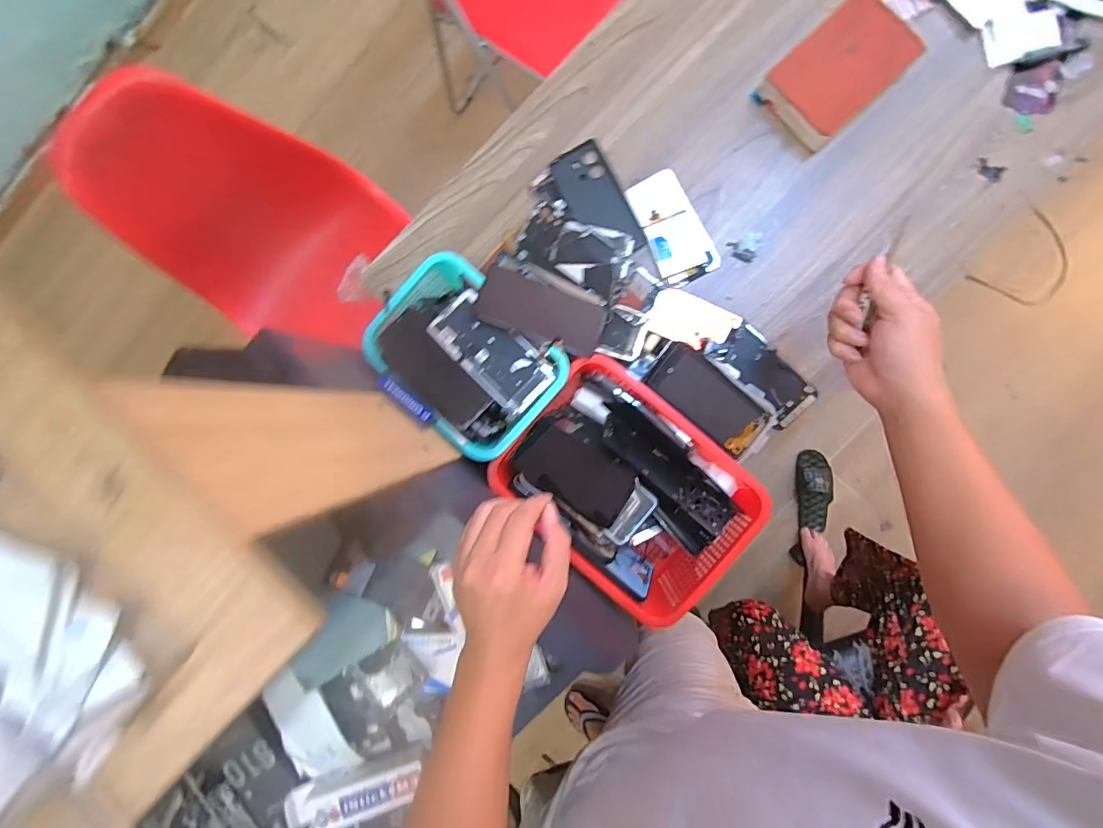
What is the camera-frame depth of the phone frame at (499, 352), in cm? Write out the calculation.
Opposite edges: (448, 304), (540, 394)
True size parallel to the image plane ≈ 15.5 cm
Size in pixels = √((540 − 448)² + (394 − 304)²) = 129 px
Focal length ≈ 470 px
Distance from the camera = focal length × true size ÷ size in pixels = 470 × 15.5 ÷ 129 = 56.5 cm
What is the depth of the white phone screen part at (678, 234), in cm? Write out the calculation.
Opposite edges: (647, 177), (696, 280)
True size parallel to the image plane ≈ 15.7 cm
Size in pixels = √((696 − 647)² + (280 − 177)²) = 114 px
Distance from the camera = focal length × true size ÷ size in pixels = 470 × 15.7 ÷ 114 = 64.7 cm
